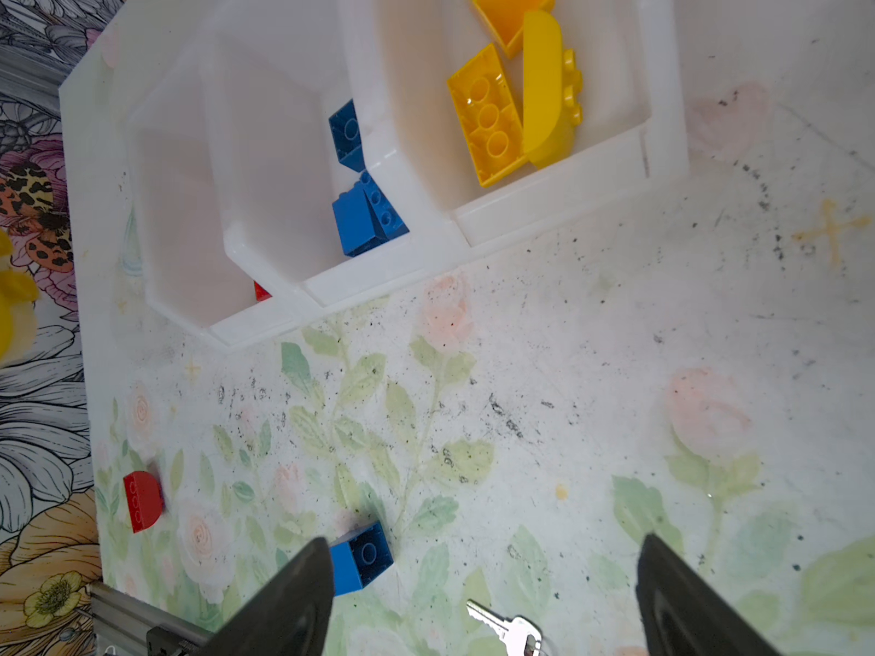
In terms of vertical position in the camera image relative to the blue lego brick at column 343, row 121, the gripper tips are further down.
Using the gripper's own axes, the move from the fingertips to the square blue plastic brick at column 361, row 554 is 9.0 centimeters to the left, 15.5 centimeters down and 10.8 centimeters forward.
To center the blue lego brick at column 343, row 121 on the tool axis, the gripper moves 10.2 centimeters to the left and 10.2 centimeters up.
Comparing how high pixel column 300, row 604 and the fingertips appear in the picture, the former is lower.
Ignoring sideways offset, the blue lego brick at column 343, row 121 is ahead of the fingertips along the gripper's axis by 23.0 centimeters.
